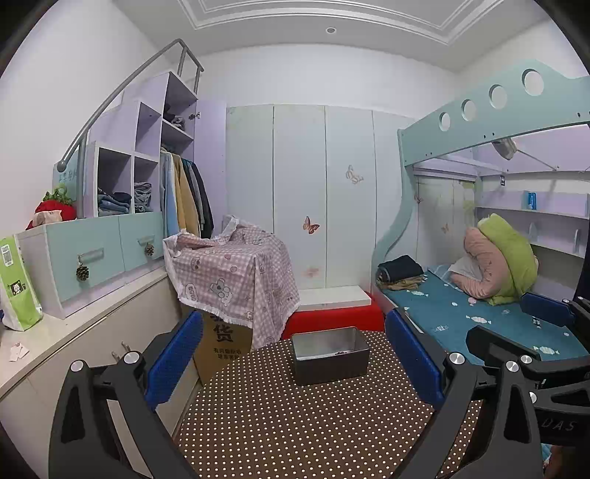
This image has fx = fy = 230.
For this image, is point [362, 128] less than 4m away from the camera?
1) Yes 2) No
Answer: 1)
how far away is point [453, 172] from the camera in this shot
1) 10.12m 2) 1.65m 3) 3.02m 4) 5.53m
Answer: 2)
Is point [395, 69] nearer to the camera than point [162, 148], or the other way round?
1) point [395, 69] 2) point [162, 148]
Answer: 2)
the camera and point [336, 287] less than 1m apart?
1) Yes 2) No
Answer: 2)
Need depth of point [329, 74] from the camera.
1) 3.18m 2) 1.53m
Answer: 2)
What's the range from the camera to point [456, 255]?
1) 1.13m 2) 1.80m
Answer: 2)
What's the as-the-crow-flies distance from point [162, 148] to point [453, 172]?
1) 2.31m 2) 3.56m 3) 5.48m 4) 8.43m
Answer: 1)
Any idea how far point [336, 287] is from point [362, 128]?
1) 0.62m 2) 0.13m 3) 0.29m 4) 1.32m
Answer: 4)
